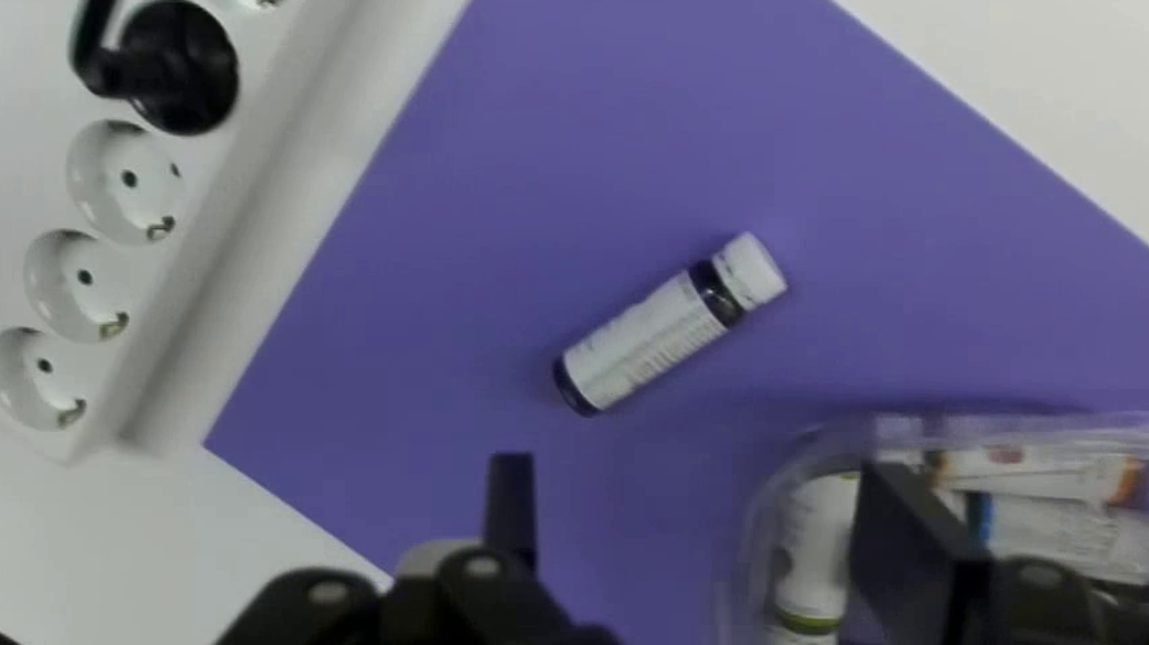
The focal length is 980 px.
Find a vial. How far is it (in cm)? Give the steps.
Location: (705, 301)
Endpoints: (562, 396), (771, 257)
Apparent span = sqrt((771 - 562)**2 + (396 - 257)**2) = 251 px
Actual span ~ 8.0 cm
Distance from the camera = focal length * actual span / apparent span = 980 * 8.0 / 251 = 31.2 cm
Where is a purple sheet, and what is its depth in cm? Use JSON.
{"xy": [662, 106], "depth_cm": 31.0}
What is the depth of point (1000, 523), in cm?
31.9
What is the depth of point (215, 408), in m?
0.386
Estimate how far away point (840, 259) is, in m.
0.318
